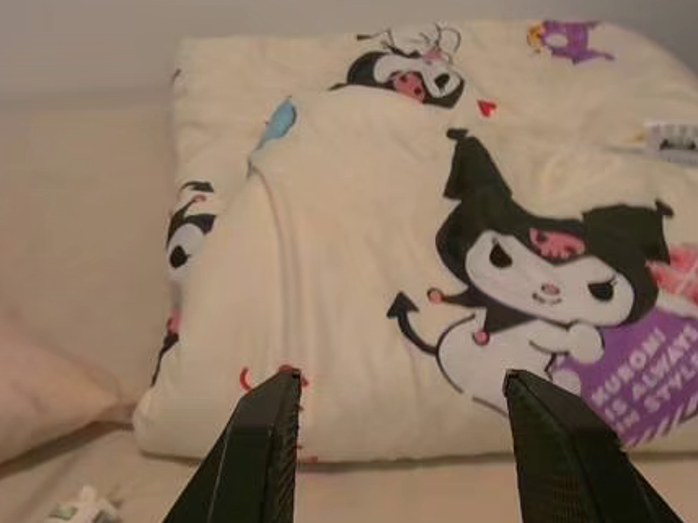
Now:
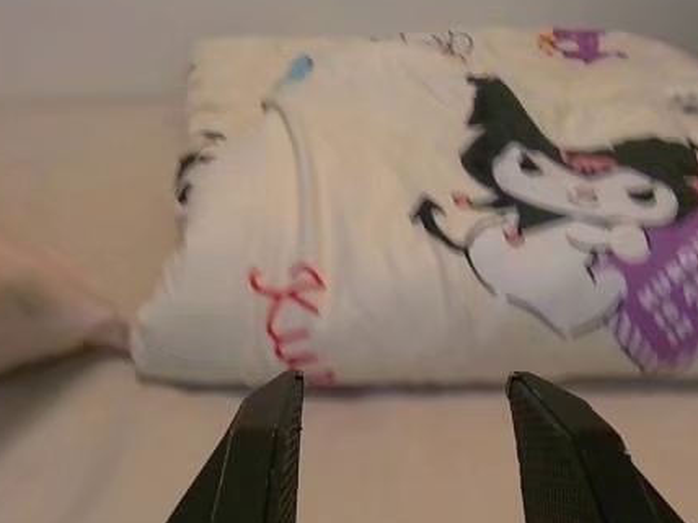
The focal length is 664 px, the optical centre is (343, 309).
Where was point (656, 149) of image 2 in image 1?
[623, 216]
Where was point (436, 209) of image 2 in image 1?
[411, 308]
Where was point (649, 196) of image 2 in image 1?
[608, 287]
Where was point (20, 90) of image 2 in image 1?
[7, 94]
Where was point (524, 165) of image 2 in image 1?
[494, 255]
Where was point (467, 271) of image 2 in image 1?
[436, 371]
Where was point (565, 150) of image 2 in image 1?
[535, 225]
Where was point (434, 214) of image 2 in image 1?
[409, 314]
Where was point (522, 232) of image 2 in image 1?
[488, 332]
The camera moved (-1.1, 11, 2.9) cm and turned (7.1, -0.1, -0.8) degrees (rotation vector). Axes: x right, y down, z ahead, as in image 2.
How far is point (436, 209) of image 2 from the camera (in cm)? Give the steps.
Same point in image 1: (411, 308)
Lens distortion: small
With the camera's turn undone = (411, 308) rotated by (-7.1, 0.1, 0.8) degrees = (412, 392)
Shift in y = 392 - 209 = 183 px
Pixels from centre = 392 - 309 = 83 px
Depth = (focal length * move down - pixels from centre * move ahead) / shift = (664 * 11 - 83 * 2.9) / 183 = (7304 - 240.7) / 183 = 7063.3 / 183 = 38.6 cm
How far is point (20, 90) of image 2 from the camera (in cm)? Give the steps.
Same point in image 1: (7, 94)
Lens distortion: small
With the camera's turn undone = (7, 94) rotated by (-7.1, 0.1, 0.8) degrees = (21, 178)
Shift in y = 178 - 90 = 88 px
Pixels from centre = 178 - 309 = -131 px
Depth = (focal length * move down - pixels from centre * move ahead) / shift = (664 * 11 - (-131) * 2.9) / 88 = (7304 - (-379.9)) / 88 = 7683.9 / 88 = 87.3 cm
